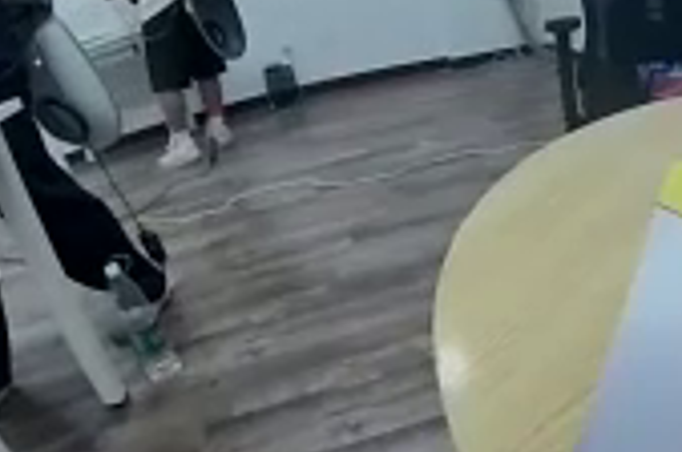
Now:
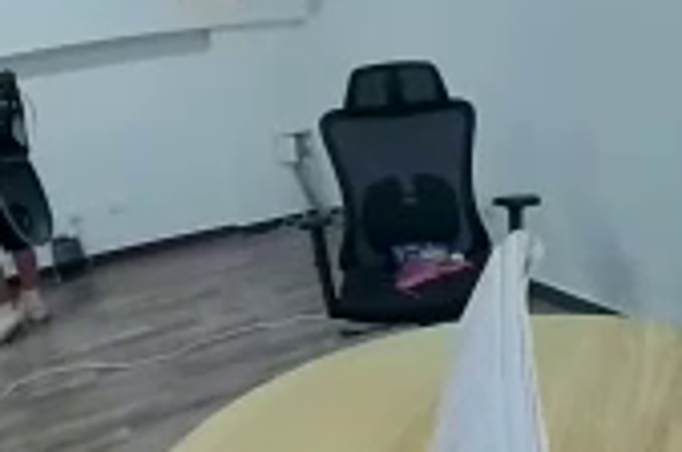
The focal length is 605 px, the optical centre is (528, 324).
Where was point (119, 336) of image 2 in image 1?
[335, 158]
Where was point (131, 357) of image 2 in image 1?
[347, 176]
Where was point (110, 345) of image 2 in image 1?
[327, 165]
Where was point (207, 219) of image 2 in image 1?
[417, 51]
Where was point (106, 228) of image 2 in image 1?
[316, 58]
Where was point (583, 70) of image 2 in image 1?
out of view
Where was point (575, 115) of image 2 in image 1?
out of view
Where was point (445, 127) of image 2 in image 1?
out of view
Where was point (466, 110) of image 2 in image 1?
out of view
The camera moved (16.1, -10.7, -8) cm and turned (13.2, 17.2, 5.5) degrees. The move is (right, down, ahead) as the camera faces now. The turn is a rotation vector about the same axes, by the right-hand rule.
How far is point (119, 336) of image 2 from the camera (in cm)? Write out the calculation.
Same point in image 1: (335, 158)
Lens distortion: too large to triangulate
Depth by eye ≈ 250.4 cm
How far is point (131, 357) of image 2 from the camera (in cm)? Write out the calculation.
Same point in image 1: (347, 176)
Lens distortion: too large to triangulate
Depth by eye ≈ 230.0 cm
